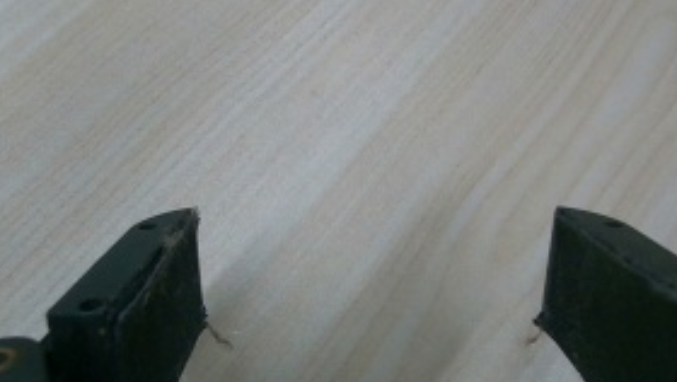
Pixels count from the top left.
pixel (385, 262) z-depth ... 0.126 metres
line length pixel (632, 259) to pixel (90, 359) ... 0.068 metres
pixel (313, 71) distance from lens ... 0.143 metres
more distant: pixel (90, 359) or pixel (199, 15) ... pixel (199, 15)
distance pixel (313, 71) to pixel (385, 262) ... 0.055 metres
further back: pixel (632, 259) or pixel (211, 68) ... pixel (211, 68)
